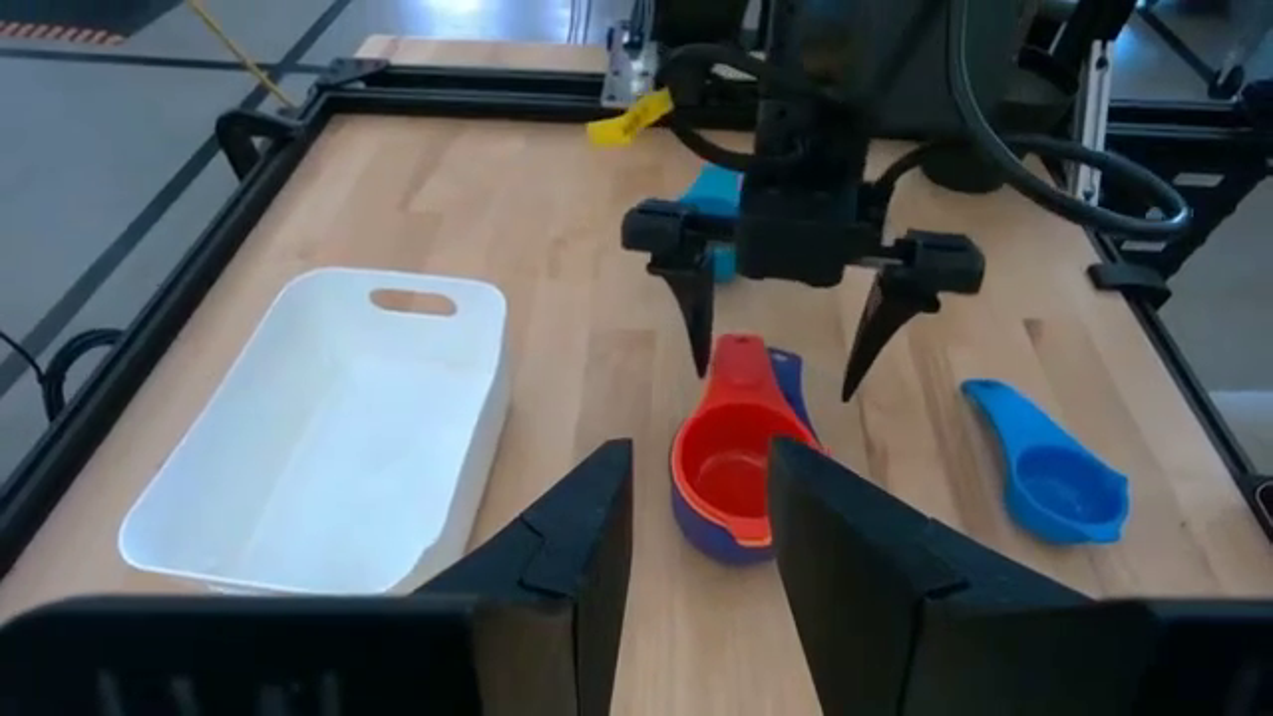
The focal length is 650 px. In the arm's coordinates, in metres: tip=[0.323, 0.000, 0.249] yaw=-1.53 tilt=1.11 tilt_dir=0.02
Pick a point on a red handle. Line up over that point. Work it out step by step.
Red handle: pixel (740, 368)
Going straight down, the gripper lands: below the image
Gap right in the image ~ 0.053 m
Gap up in the image ~ 0.204 m
Image right, in the arm's axes = (cos(yaw), sin(yaw)) = (cos(-1.53), sin(-1.53)) = (0.041, -0.999)
Image up, in the arm's axes = (-sin(yaw), cos(yaw)) = (0.999, 0.041)
Move = gap right * image right + gap up * image up = 0.053 * (0.041, -0.999) + 0.204 * (0.999, 0.041) = (0.206, -0.045) m
Goal = tip + move = (0.323, 0.000) + (0.206, -0.045) = (0.529, -0.045) m
Distance to move = sqrt(0.206**2 + (-0.045)**2) = 0.211 m
Lined up to begin with (within 0.02 m)? 0.211 >= 0.02, so no
